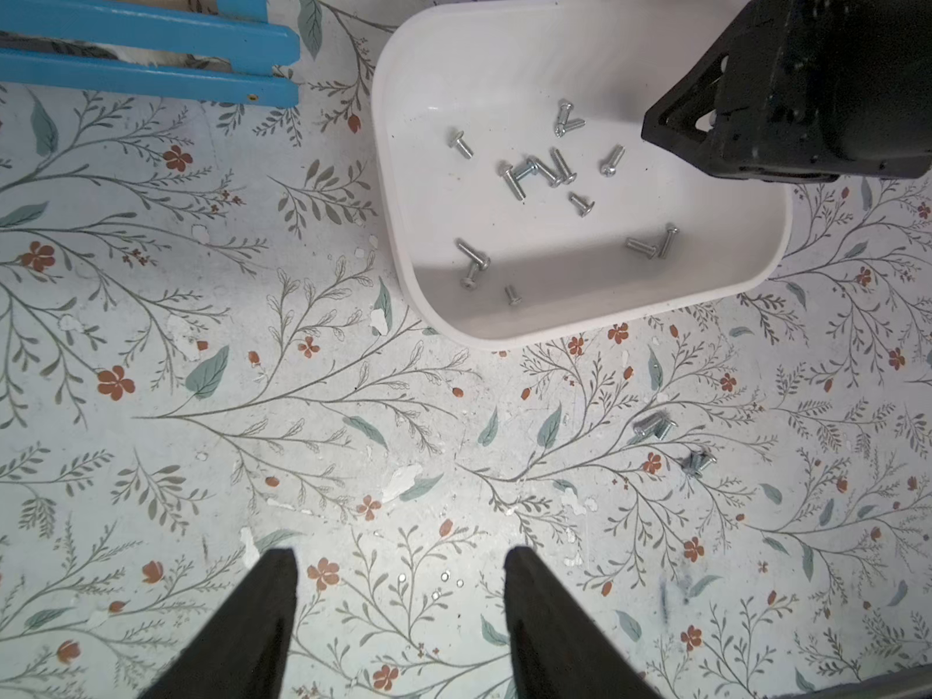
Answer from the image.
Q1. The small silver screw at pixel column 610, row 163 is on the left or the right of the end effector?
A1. Right.

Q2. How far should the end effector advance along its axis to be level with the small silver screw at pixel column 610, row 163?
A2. Approximately 24.4 centimeters.

